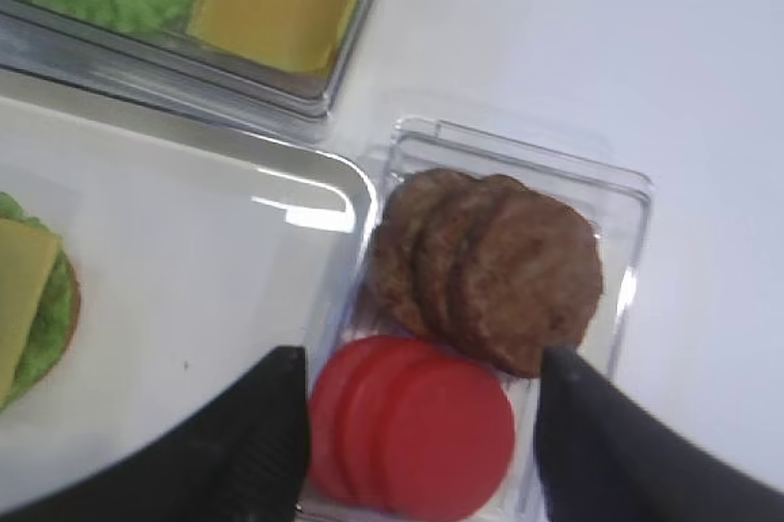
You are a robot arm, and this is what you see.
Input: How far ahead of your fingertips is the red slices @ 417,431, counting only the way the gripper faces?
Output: 6.0 in from the fingertips.
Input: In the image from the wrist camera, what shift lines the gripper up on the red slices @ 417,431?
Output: It needs 0.1 in to the left and 4.7 in down.
